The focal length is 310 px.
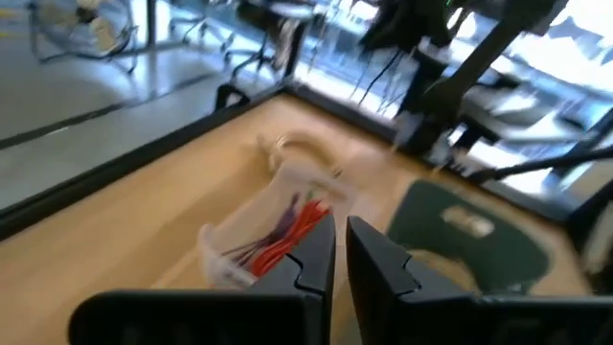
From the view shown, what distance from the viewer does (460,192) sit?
2.167ft

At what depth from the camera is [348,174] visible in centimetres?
58.0

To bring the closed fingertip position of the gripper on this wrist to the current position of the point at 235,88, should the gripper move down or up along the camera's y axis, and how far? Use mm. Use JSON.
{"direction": "up", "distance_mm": 199}

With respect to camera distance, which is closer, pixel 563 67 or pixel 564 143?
pixel 564 143

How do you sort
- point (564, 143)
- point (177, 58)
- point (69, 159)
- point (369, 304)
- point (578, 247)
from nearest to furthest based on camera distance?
point (369, 304) → point (578, 247) → point (564, 143) → point (69, 159) → point (177, 58)

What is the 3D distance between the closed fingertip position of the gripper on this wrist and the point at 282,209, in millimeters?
339

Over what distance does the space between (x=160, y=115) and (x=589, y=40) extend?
133.28 inches

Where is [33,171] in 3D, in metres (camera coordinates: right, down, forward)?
(-1.246, -0.021, 1.383)

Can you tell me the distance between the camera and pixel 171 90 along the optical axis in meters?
2.312

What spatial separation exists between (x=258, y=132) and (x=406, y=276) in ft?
1.828

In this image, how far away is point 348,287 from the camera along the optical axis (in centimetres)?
38.4

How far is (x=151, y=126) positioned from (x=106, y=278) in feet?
6.004

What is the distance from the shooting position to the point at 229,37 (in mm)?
3505

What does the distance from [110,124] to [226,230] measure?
5.922ft

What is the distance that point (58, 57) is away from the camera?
2.167 metres

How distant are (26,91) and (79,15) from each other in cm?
62.7

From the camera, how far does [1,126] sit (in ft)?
5.032

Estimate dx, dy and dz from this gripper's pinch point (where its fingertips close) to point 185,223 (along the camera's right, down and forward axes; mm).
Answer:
(-164, 40, 273)

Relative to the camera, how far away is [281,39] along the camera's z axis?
2.586m

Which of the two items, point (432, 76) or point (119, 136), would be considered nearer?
point (432, 76)

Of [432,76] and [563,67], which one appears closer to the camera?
[432,76]

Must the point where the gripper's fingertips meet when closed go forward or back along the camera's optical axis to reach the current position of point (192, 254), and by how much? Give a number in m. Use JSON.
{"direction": "forward", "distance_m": 0.245}

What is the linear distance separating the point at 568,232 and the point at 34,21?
287.9 cm

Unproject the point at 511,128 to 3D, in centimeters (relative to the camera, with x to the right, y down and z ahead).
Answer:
(60.6, -14.0, 91.9)

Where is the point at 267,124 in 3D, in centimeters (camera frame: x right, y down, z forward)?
(-8.5, -10.6, 63.6)

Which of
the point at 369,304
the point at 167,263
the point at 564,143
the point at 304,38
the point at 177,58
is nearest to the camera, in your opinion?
the point at 369,304

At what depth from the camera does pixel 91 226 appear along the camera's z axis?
0.340m
